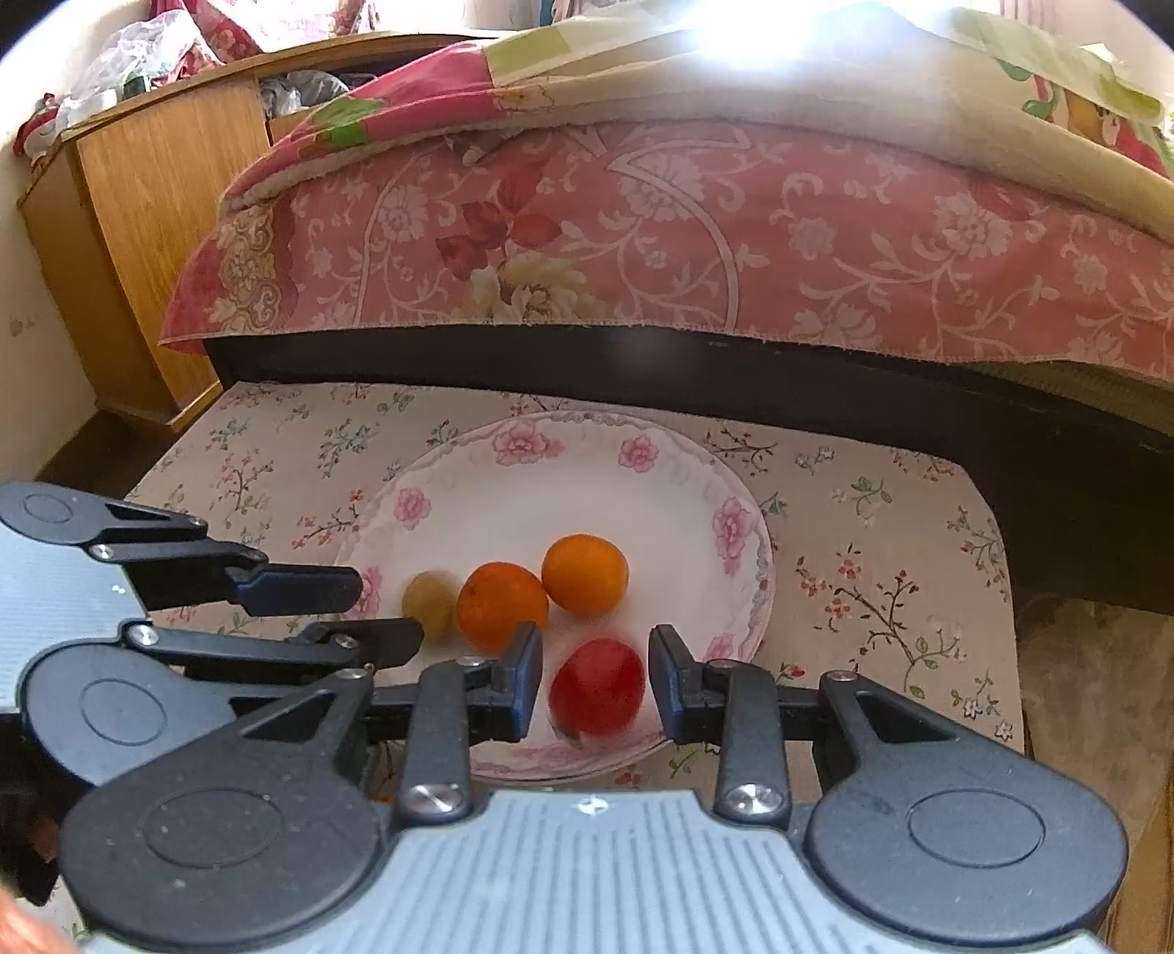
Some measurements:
Q1. Switching sharp focus from the red tomato at (596, 690) to the orange at (585, 571), should the focus distance move nearer or farther?
a) nearer
b) farther
A1. b) farther

Q2. After spinning the image a full circle, would the pink floral cover at (772, 233) lie right or left of centre?
a) left
b) right
A2. b) right

Q3. Right or left: which direction should I push the pink floral cover at (772, 233) to close its gap with the photo's centre line?
a) right
b) left
A3. b) left

